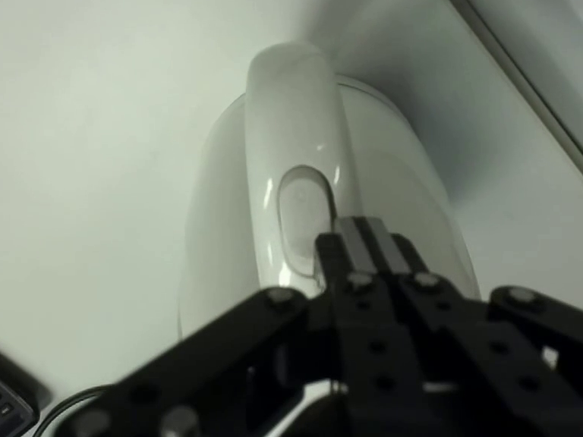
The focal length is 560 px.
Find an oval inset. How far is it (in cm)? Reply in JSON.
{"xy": [301, 215], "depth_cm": 16.7}
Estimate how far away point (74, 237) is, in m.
0.439
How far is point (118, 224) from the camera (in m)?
0.431
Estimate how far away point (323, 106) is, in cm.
18.4
